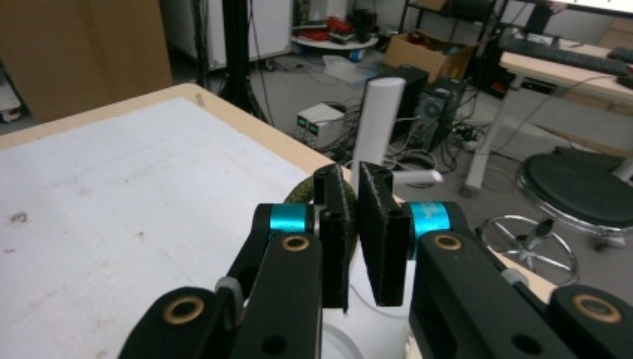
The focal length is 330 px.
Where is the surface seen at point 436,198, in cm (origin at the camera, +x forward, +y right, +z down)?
(152.8, 56.7, 9.1)

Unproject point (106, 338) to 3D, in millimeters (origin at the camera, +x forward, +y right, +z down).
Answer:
(308, -200, 153)

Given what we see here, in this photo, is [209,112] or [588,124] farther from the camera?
[588,124]

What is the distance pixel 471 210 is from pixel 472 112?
0.91m

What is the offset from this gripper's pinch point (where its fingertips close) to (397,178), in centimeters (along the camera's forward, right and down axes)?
(9.9, 4.4, -0.7)

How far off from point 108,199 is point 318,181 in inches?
17.57

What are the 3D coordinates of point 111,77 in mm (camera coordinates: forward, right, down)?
(1733, -1103, -547)

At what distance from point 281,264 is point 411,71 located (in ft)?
6.10

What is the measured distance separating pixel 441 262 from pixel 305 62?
9.149 ft

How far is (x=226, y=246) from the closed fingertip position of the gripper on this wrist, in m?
0.33

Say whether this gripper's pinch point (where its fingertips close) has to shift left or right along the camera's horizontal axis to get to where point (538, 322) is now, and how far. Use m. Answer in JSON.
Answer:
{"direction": "right", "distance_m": 0.024}

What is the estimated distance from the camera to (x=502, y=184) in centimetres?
165.3

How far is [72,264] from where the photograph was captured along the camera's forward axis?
1.197 feet

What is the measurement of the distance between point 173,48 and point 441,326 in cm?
257.8

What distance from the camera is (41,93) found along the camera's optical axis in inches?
61.98

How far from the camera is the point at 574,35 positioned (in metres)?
1.91

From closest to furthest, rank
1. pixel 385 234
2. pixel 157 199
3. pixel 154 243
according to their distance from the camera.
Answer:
pixel 385 234, pixel 154 243, pixel 157 199

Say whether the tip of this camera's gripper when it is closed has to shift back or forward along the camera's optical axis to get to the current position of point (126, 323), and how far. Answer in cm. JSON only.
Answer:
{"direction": "forward", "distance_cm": 20.8}

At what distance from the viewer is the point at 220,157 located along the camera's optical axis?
54.2 centimetres

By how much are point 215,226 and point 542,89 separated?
1764 millimetres

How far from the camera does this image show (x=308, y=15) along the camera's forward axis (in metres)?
2.77

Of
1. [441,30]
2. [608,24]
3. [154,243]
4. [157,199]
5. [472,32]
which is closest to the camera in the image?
[154,243]

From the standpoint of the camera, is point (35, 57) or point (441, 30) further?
point (441, 30)

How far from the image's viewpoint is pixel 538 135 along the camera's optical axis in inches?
82.58

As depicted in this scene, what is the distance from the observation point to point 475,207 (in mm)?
1503

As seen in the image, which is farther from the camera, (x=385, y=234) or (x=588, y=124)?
(x=588, y=124)

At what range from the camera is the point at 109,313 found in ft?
1.07
